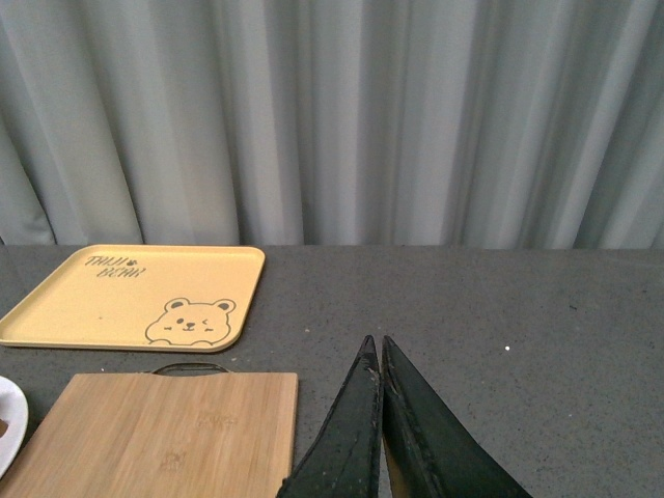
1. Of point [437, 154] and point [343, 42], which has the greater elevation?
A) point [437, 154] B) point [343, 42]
B) point [343, 42]
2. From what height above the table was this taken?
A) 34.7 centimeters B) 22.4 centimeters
A) 34.7 centimeters
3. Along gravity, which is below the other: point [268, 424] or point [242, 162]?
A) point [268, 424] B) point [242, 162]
A) point [268, 424]
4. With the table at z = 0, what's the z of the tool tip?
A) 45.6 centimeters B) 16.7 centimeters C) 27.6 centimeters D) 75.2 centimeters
C) 27.6 centimeters
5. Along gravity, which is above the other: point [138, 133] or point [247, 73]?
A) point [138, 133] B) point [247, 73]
B) point [247, 73]
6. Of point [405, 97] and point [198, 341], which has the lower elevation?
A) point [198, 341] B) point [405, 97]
A) point [198, 341]
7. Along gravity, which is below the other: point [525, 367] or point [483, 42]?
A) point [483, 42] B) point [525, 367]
B) point [525, 367]
